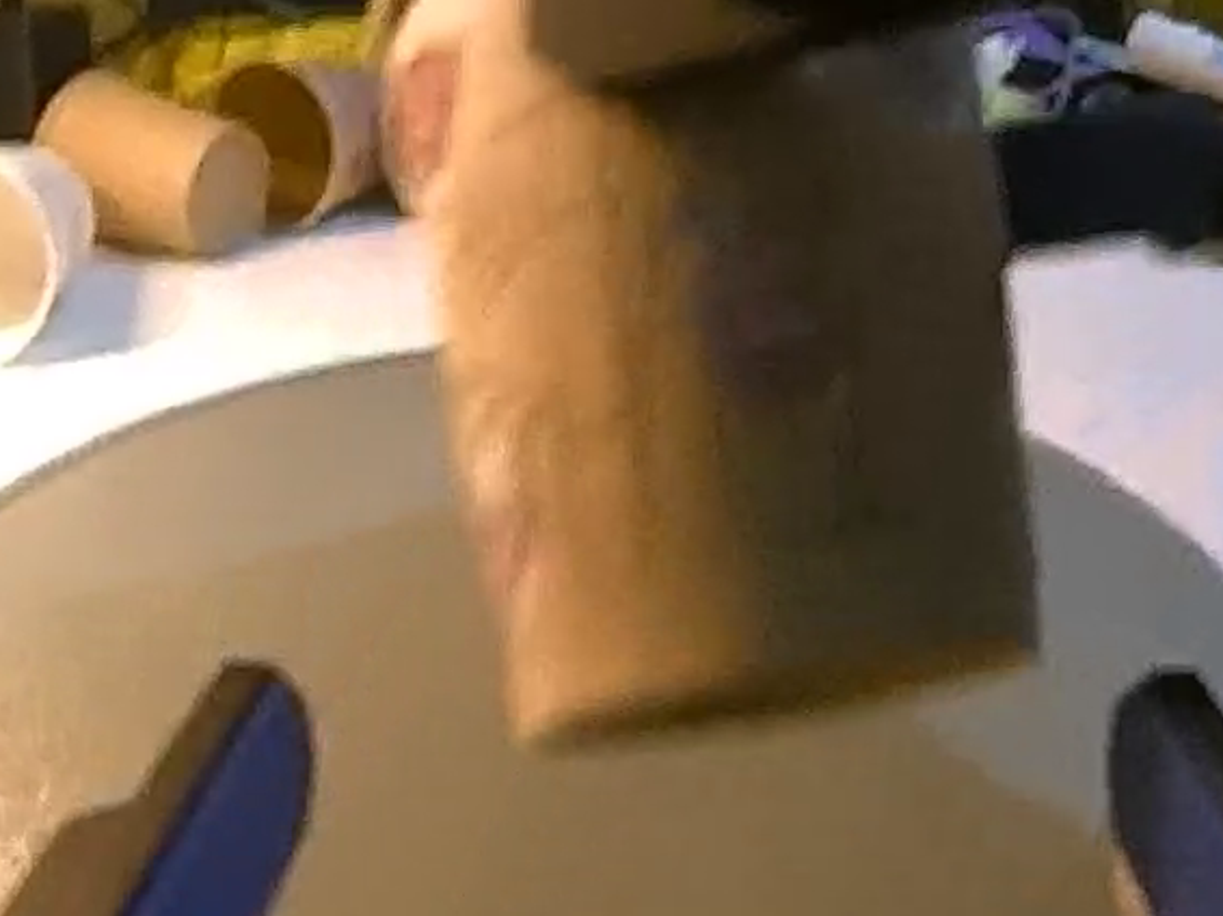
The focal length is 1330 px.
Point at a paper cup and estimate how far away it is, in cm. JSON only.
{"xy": [724, 305], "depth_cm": 11.3}
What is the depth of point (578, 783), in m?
0.227
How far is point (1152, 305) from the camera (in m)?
0.464
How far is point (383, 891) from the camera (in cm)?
19.9
